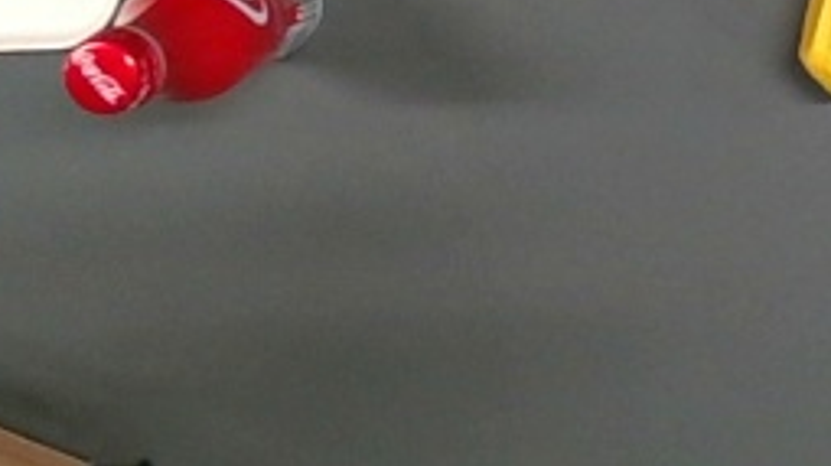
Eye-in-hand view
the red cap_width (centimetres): 3.0
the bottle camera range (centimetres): 47.2
